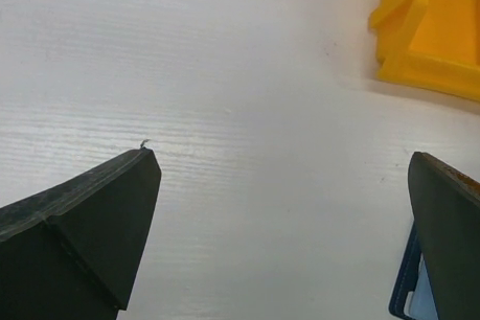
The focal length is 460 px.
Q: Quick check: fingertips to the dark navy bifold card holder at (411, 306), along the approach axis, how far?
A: 15 mm
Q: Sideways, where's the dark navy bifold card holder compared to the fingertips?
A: Right 89 mm
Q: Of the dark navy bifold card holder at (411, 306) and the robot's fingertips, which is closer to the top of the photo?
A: The robot's fingertips
